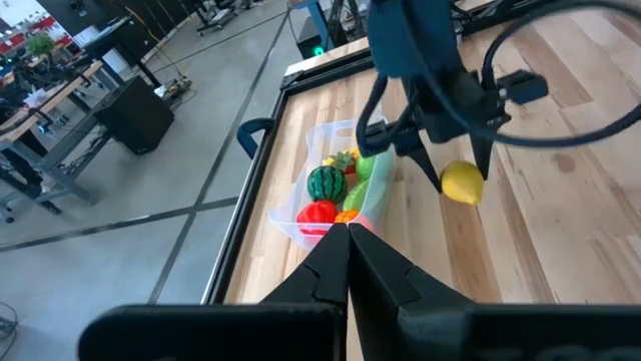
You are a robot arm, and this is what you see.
How broad is the watermelon at column 326, row 179?
(1) 0.055 m
(2) 0.140 m
(3) 0.088 m
(4) 0.035 m
1
What's the distance from my viewpoint to the watermelon at column 326, row 179?
(1) 0.933 m
(2) 0.106 m
(3) 0.219 m
(4) 0.452 m
4
how far away is the container at column 331, row 136 from the watermelon at column 326, row 179
(1) 0.113 m
(2) 0.335 m
(3) 0.194 m
(4) 0.065 m
3
what depth is the container at column 331, row 136 at
(1) 1.325 m
(2) 0.626 m
2
